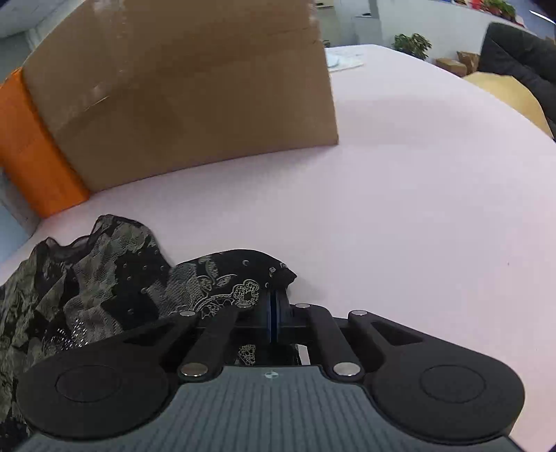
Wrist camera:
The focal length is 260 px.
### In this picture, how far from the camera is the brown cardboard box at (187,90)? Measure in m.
0.231 metres

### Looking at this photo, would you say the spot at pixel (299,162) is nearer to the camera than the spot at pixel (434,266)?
nope

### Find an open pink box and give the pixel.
not in the image

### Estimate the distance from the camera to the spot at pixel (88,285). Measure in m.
0.209 metres

